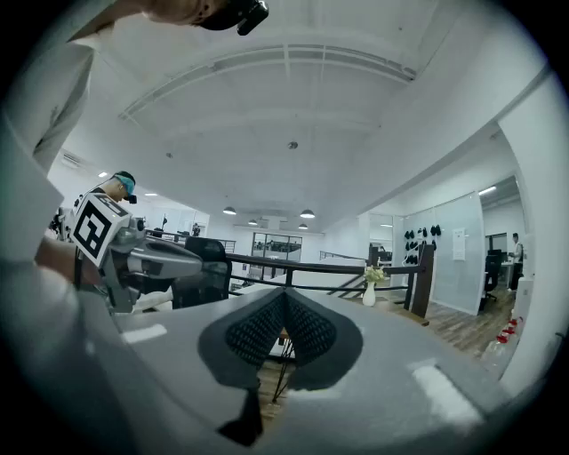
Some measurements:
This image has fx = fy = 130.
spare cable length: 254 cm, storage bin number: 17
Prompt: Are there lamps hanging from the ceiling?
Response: Yes, several in the background.

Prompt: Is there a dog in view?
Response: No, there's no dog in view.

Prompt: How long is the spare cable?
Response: The spare cable is 254 cm long.

Prompt: Depth check: is the vase at (368, 292) in front of the spot at pixel (351, 276) from the camera's point of view? Reply YES or NO.
Response: YES

Prompt: Check which of the spot at pixel (252, 201) and the spot at pixel (394, 194) is farther from the camera.
Response: the spot at pixel (252, 201)

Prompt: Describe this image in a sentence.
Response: A fisheye wrist-camera view of a bright white office or lab, with dark textured gripper fingers over a pale surface, a black-and-white marker cube on the left, and a railing and glass partition behind.

Prompt: Straight-line distance, the spot at pixel (260, 173) to the spot at pixel (385, 217)?
Response: 14.1 feet

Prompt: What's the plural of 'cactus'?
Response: The plural of 'cactus' is 'cacti', though 'cactuses' is also accepted.

